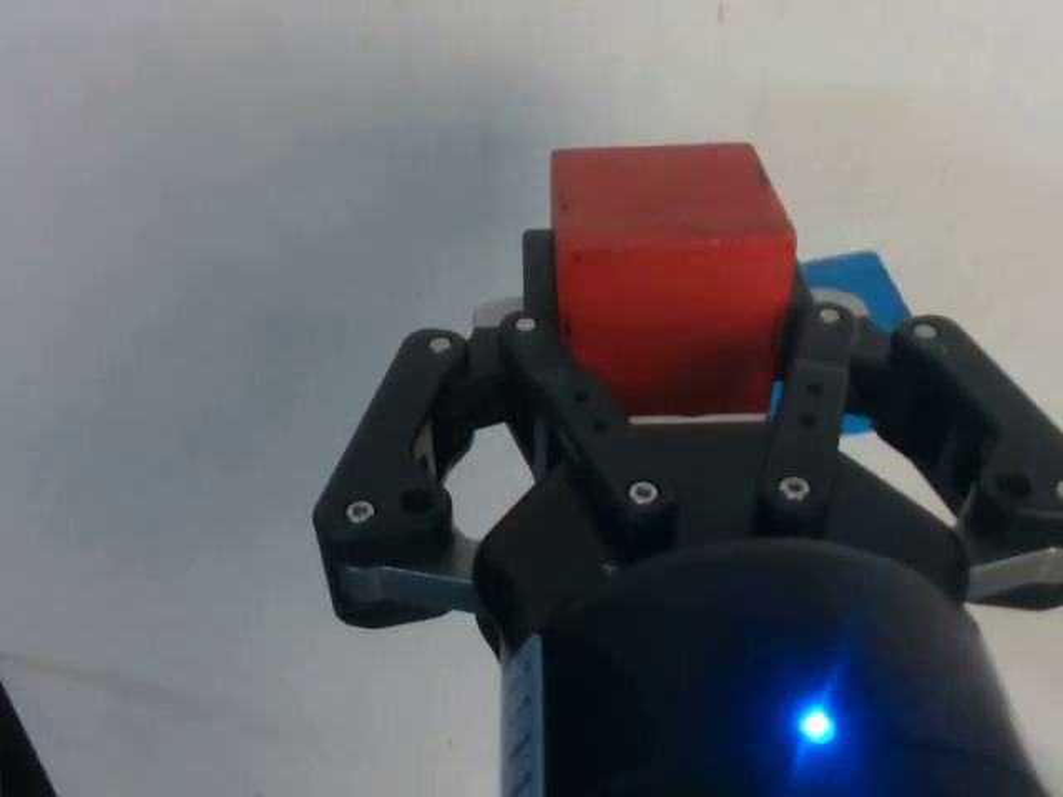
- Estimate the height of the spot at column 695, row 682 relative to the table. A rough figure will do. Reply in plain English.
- Measured up from the table, the spot at column 695, row 682 is at 0.27 meters.
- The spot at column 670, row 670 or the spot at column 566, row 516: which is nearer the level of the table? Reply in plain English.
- The one that's lower is the spot at column 566, row 516.
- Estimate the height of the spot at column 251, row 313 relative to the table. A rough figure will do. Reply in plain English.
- Relative to the table, the height of the spot at column 251, row 313 is 0.00 meters.
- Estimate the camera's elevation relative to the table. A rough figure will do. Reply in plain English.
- The camera is 0.33 meters above the table.
